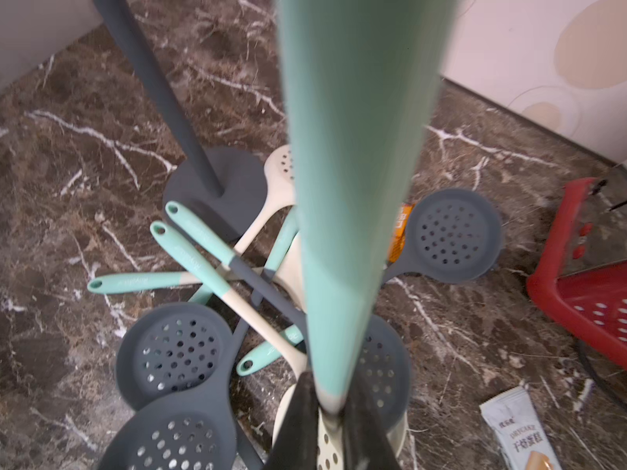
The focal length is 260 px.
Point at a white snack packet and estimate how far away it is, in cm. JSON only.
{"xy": [509, 415], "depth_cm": 26.1}
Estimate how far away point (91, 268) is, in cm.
31.7
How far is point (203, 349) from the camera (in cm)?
27.2
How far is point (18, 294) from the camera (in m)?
0.305
